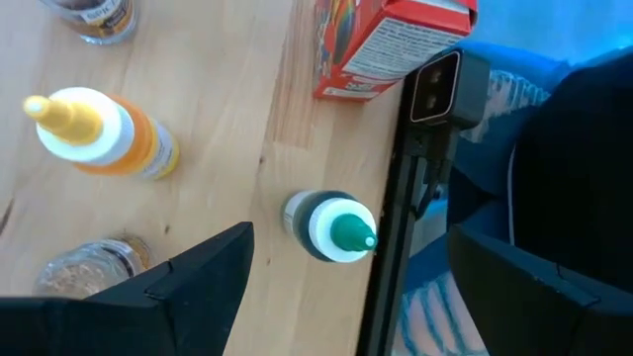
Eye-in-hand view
1. Along the approach axis only, how far from the fingertips to the green-lidded jar located at x=328, y=221? Tell me briefly.
The green-lidded jar located at x=328, y=221: 2.6 cm.
2. Is the green-lidded jar located at x=328, y=221 left or right of the gripper, and by how much? Reply in plain English.
0.6 cm left to line up with the green-lidded jar located at x=328, y=221.
